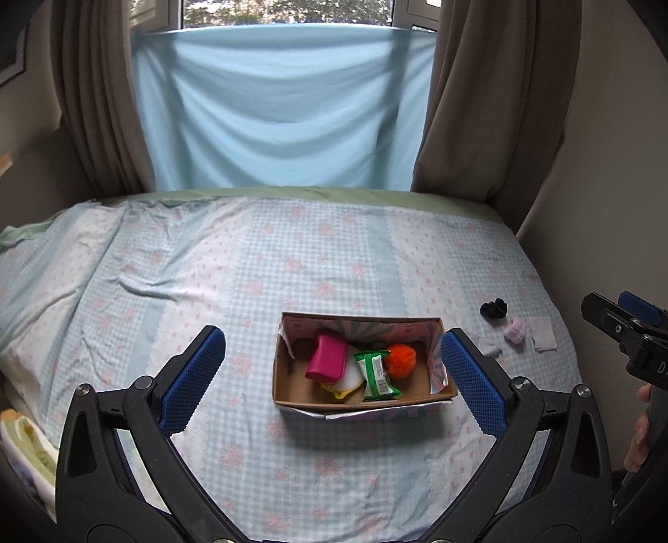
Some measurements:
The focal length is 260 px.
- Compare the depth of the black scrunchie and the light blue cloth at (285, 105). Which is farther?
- The light blue cloth.
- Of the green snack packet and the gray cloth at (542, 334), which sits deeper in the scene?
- The gray cloth.
